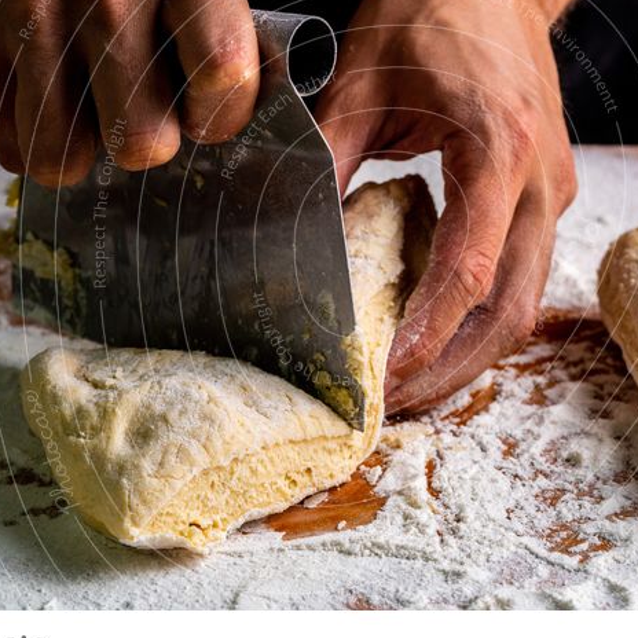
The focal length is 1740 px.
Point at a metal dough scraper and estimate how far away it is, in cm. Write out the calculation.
Location: (212, 238)
Edge pixels: (22, 312), (336, 184)
Apparent span = sqrt((336 - 22)^2 + (312 - 184)^2) = 339 px
True span: about 11.5 cm
Distance from the camera = focal length * true span / apparent span = 1740 * 11.5 / 339 = 59.0 cm
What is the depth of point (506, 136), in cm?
62.6
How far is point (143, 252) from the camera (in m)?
0.616
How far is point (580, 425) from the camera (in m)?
0.617
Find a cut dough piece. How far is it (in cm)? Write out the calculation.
Location: (223, 407)
Edge pixels: (72, 501), (424, 261)
Apparent span = sqrt((424 - 72)^2 + (501 - 261)^2) = 426 px
True span: about 14.0 cm
Distance from the camera = focal length * true span / apparent span = 1740 * 14.0 / 426 = 57.2 cm
